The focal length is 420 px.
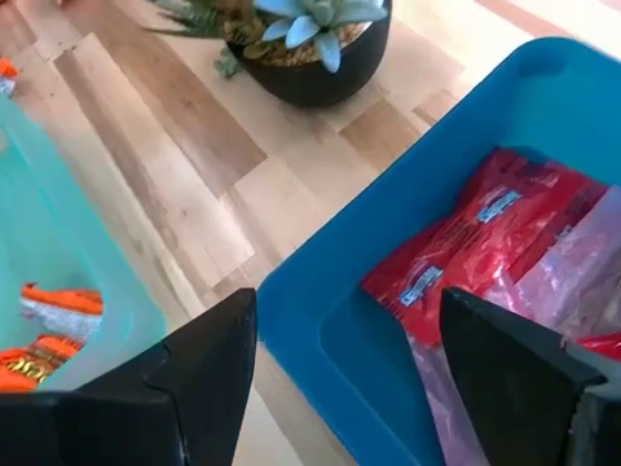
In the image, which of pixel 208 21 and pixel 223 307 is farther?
pixel 208 21

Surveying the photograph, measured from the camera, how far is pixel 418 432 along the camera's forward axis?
196 millimetres

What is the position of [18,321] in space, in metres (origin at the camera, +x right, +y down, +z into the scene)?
(-0.193, 0.058, 0.276)

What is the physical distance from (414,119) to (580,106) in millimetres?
94

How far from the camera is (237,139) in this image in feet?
0.956

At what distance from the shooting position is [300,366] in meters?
0.177

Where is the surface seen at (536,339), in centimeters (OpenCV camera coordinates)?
(4.0, 1.9, 7.4)

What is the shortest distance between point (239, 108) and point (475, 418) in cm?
26.3

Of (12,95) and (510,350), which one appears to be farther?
(12,95)

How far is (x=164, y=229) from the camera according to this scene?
10.91 inches

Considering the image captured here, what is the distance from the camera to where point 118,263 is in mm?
250

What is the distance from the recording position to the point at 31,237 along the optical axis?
30.1 cm

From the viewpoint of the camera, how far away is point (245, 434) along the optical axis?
0.712 feet

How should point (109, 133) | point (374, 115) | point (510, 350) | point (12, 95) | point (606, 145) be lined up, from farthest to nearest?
1. point (12, 95)
2. point (109, 133)
3. point (374, 115)
4. point (606, 145)
5. point (510, 350)

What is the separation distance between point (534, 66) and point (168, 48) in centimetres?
27.7

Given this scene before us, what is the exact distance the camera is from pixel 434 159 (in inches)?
7.67

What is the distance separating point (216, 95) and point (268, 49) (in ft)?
0.320

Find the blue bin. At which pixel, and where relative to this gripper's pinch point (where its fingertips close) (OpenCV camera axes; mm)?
(410, 155), offset (32, -52, 72)
